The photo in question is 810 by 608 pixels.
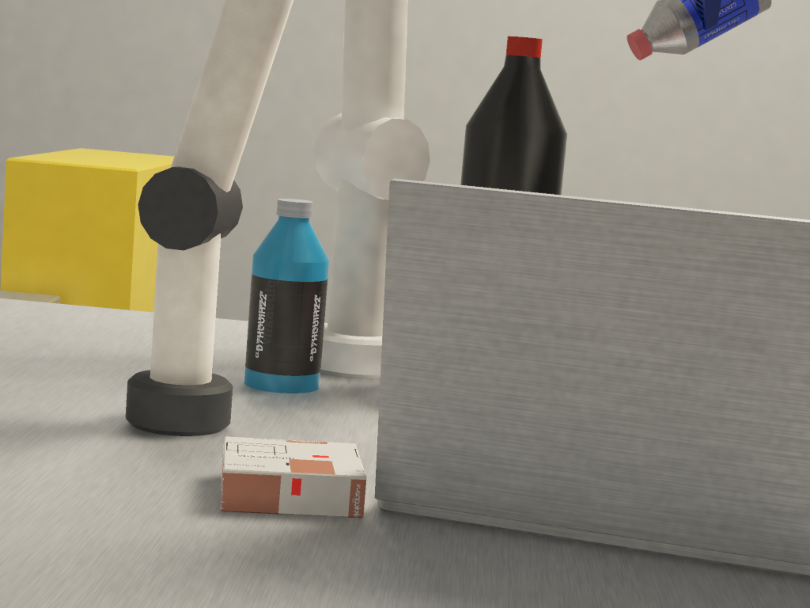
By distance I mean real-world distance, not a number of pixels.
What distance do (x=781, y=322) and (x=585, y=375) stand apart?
115mm

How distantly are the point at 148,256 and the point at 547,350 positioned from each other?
6.643 ft

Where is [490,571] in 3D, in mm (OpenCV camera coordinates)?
(47, 149, 828)

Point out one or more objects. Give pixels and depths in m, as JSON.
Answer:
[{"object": "box", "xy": [292, 477], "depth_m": 0.900}, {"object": "bottle", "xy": [686, 27], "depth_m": 1.530}]

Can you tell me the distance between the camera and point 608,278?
84.9 centimetres

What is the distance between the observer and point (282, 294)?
4.048 feet

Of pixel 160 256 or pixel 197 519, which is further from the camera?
pixel 160 256

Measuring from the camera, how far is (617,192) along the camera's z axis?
4.53 metres

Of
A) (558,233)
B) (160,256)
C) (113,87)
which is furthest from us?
(113,87)

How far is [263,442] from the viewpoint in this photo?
3.175 feet

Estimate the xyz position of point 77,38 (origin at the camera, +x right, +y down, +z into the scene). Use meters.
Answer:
(-1.012, -0.821, 4.598)

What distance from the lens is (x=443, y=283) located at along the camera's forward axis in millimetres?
876

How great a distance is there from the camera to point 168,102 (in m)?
4.60

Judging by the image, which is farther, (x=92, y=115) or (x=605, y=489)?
(x=92, y=115)

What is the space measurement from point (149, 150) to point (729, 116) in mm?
1783

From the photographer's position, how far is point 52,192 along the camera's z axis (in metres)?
2.67

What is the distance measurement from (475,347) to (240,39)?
1.003ft

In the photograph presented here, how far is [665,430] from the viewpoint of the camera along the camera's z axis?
863mm
